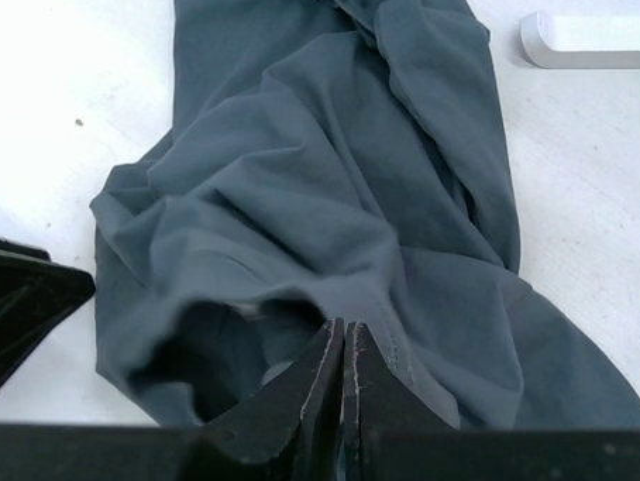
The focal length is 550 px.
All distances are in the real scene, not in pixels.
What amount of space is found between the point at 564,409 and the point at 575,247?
0.354ft

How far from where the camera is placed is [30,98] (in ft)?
1.43

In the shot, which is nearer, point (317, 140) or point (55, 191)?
point (317, 140)

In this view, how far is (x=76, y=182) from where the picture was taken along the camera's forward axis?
40.9cm

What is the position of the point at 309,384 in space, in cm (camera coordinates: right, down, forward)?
(-0.2, 2.7, 10.2)

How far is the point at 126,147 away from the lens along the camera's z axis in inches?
16.26

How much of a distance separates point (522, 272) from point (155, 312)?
223 mm

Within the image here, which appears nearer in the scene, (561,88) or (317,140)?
(317,140)

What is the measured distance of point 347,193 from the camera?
31.8cm

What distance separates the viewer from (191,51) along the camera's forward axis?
0.41m

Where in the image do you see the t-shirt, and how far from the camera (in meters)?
(340, 168), 0.324 meters

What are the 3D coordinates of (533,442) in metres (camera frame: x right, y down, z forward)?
(0.013, 0.013, 0.033)

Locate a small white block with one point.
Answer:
(594, 38)

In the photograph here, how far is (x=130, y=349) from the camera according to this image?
0.32 metres

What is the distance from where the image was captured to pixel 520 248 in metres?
0.35

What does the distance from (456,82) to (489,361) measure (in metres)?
0.17

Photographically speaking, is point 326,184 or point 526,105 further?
point 526,105

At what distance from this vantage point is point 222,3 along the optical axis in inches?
16.48

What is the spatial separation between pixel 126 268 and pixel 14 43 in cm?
24.5
